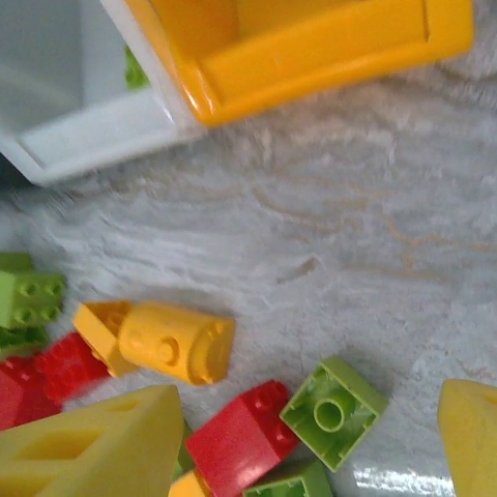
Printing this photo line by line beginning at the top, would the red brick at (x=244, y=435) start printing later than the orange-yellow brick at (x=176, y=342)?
Yes.
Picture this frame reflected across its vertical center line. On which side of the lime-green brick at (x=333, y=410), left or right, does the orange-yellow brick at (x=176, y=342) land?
Right.
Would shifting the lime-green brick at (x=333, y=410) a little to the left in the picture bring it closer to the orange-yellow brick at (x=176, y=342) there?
Yes.
